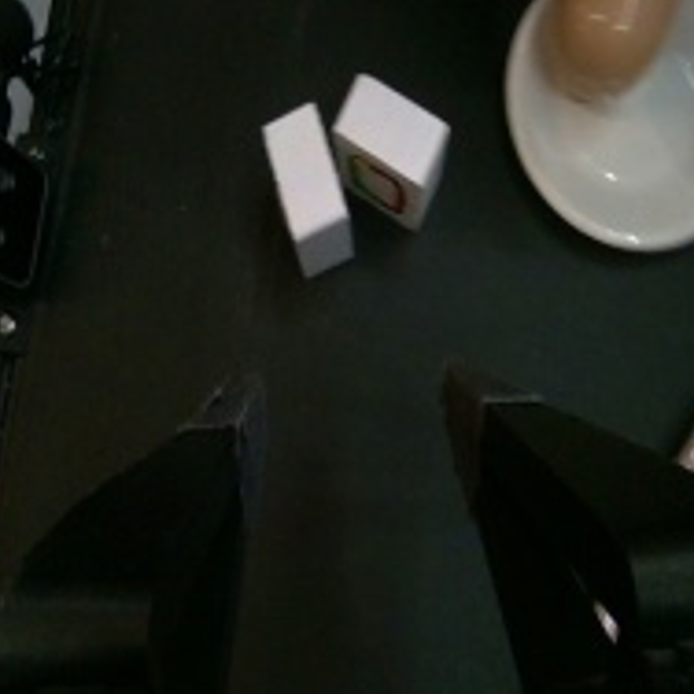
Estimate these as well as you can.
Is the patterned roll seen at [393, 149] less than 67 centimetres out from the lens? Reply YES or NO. YES
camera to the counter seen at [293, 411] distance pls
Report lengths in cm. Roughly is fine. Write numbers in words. twenty-eight centimetres
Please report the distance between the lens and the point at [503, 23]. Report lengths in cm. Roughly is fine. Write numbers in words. thirty-two centimetres
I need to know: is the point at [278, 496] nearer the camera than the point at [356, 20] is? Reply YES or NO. YES
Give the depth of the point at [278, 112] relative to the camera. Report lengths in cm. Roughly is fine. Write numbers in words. thirty-two centimetres
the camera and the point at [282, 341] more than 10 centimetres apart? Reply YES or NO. YES
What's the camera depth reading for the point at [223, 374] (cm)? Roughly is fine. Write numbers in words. twenty-nine centimetres
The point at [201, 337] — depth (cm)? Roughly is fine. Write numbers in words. twenty-nine centimetres
